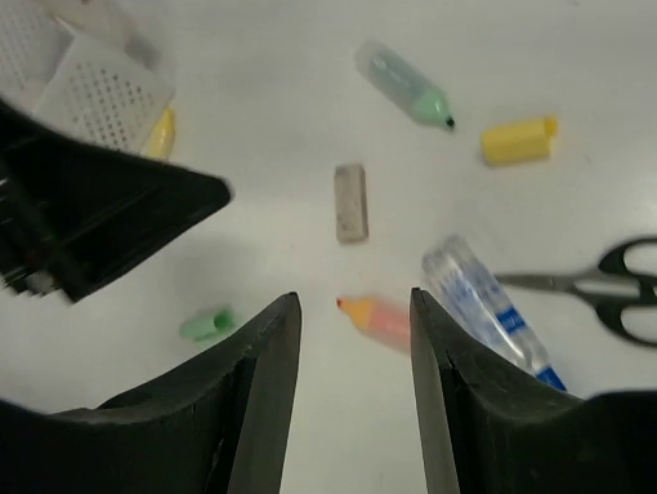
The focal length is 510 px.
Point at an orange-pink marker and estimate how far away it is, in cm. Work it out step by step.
Pixel: (383, 320)
Endpoints: (368, 334), (384, 301)
Apparent span = √((384 - 368)² + (334 - 301)²) = 37 px
Actual span ≈ 2.4 cm
Depth = focal length · actual span / apparent span = 510 · 2.4 / 37 = 33.1 cm
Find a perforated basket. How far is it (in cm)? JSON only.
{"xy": [81, 85], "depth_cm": 42.5}
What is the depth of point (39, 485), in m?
0.039
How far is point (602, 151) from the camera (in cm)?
29.8
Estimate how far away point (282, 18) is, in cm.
44.5
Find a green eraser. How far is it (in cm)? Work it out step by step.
Pixel: (210, 324)
Endpoints: (179, 333), (233, 319)
Apparent span = √((233 - 179)² + (333 - 319)²) = 56 px
Actual span ≈ 4.5 cm
Depth = focal length · actual span / apparent span = 510 · 4.5 / 56 = 41.0 cm
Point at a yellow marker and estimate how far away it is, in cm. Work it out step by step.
Pixel: (526, 139)
Endpoints: (483, 146), (554, 136)
Apparent span = √((554 - 483)² + (146 - 136)²) = 72 px
Actual span ≈ 4.2 cm
Depth = focal length · actual span / apparent span = 510 · 4.2 / 72 = 29.8 cm
